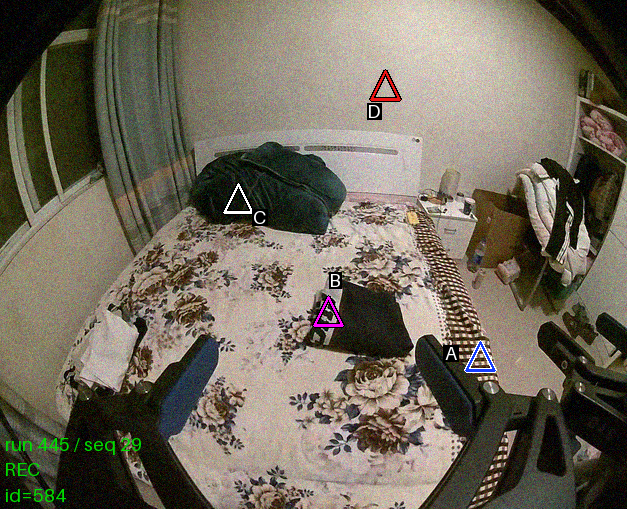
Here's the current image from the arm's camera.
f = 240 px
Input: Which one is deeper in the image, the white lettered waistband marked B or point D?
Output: point D
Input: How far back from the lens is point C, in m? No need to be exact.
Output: 1.3 meters
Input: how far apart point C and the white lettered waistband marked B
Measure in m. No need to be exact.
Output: 0.9 meters
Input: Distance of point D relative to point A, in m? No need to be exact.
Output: 1.8 meters
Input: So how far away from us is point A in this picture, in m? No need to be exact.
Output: 0.7 meters
